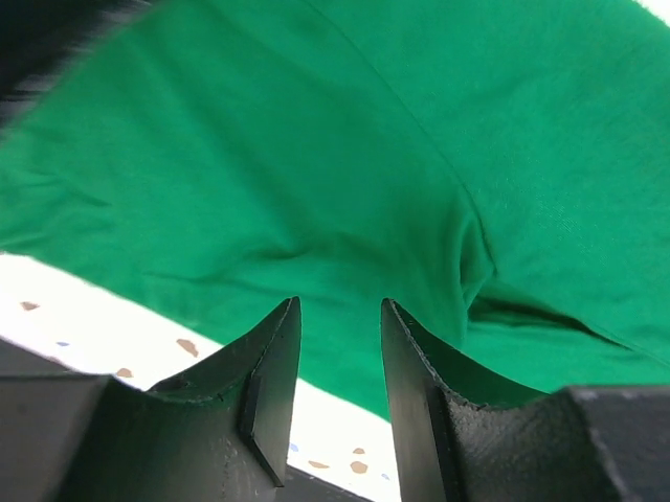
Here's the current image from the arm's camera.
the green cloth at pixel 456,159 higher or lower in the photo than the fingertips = Higher
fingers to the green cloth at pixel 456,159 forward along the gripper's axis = 4.1 centimetres
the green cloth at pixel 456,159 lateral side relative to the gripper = Right
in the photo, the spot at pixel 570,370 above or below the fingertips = Below
